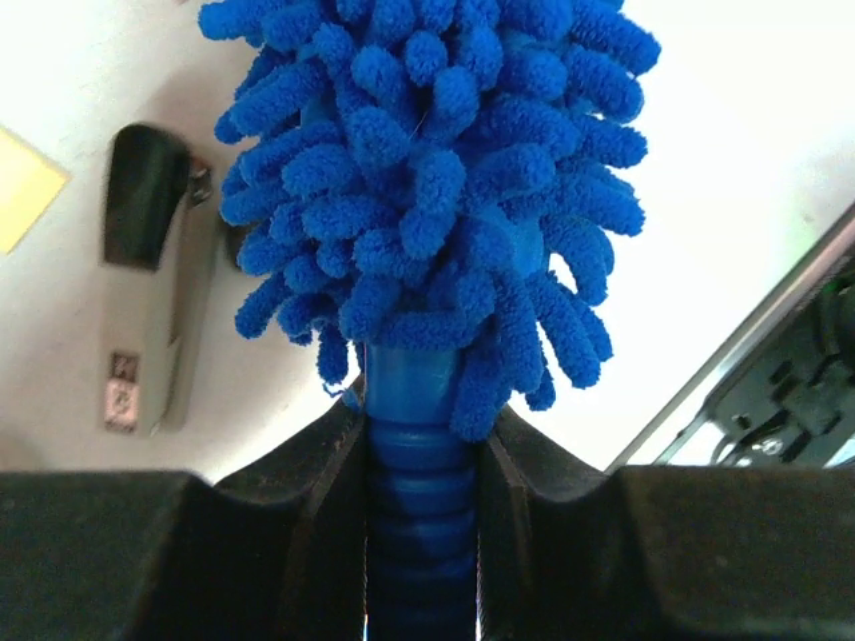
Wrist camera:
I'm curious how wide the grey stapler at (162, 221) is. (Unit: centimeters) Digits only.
5.2

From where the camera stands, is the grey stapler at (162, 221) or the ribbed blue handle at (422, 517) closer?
ribbed blue handle

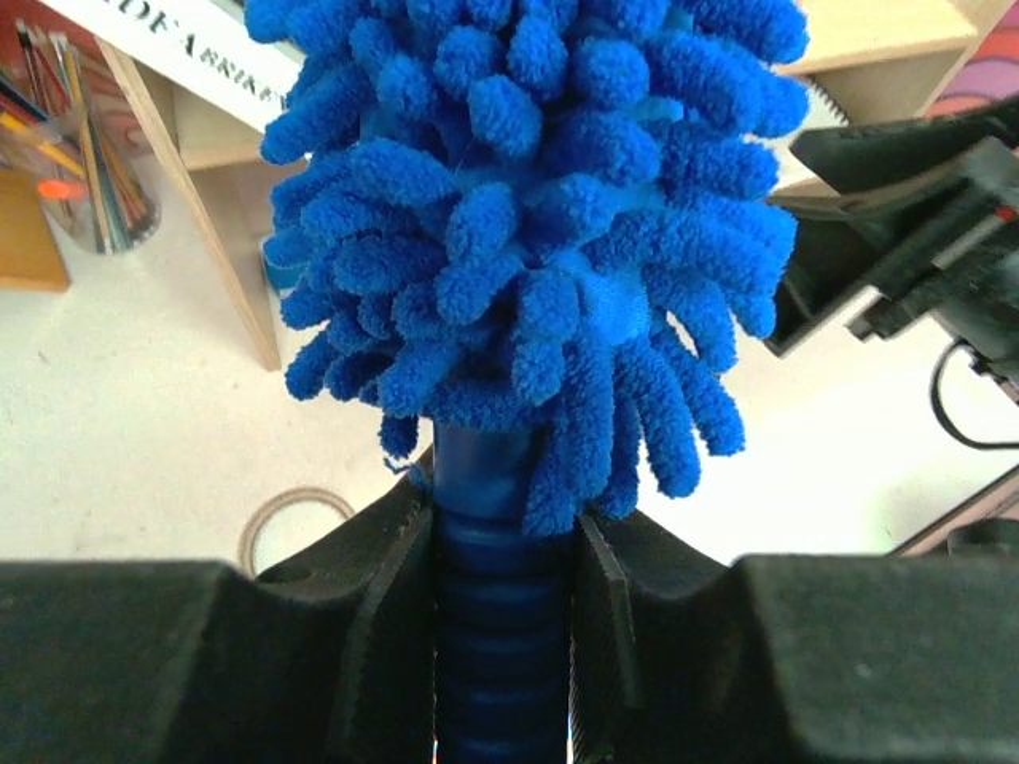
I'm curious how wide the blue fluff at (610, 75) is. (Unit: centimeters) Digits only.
1.0

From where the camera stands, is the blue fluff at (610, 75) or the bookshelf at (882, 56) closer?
blue fluff

